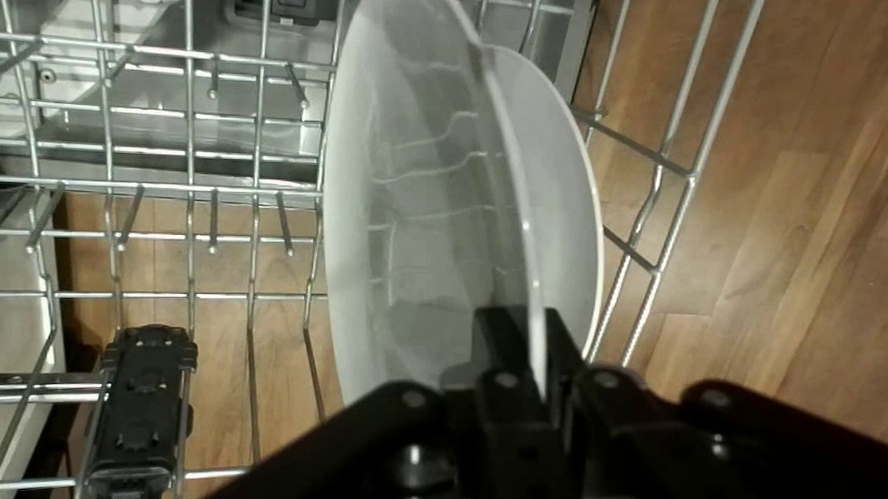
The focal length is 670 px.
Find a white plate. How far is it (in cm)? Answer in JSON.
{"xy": [556, 166], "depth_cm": 29.7}
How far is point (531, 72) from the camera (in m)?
0.305
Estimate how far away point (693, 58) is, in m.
0.327
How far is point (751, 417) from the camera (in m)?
0.114
